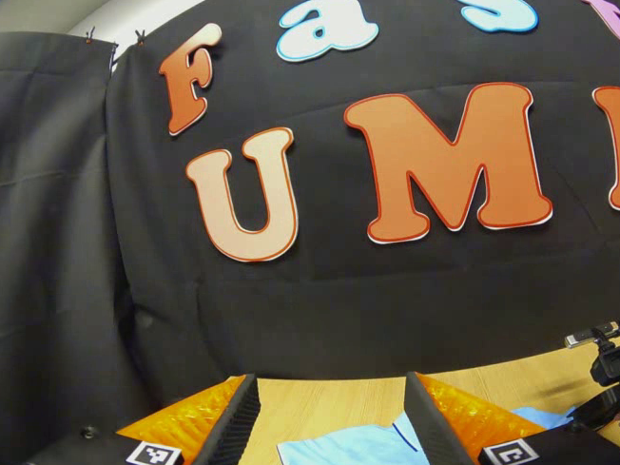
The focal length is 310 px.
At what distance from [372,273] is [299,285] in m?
0.177

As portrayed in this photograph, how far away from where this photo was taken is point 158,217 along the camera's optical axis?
2.665 feet

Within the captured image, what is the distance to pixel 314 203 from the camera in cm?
64.5

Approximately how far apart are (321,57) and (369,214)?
0.422 meters

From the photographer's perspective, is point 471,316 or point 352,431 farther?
point 471,316

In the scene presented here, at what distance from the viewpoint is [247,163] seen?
688mm

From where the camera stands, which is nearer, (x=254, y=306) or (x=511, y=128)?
(x=511, y=128)

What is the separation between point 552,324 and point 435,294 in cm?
31.4

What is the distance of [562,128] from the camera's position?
406 mm

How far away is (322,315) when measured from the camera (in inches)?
27.33

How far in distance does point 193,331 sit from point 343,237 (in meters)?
0.555

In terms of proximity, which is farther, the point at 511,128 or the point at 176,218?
the point at 176,218

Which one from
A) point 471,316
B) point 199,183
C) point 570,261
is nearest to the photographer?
point 570,261

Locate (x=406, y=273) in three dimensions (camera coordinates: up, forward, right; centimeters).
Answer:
(-9.6, 60.6, 20.1)

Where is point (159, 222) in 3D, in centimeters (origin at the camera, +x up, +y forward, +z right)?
(3.9, 81.2, -44.1)

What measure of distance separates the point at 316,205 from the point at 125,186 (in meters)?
0.603

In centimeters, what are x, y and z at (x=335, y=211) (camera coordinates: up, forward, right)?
(5.0, 63.2, 5.2)

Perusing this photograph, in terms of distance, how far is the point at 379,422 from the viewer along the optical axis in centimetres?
48.7

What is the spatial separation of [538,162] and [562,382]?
52.9 cm

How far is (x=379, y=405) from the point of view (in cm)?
54.8

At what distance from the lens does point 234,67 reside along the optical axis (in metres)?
0.669

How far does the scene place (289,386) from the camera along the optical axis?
27.28 inches

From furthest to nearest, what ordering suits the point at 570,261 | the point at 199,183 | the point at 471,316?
the point at 199,183 → the point at 471,316 → the point at 570,261
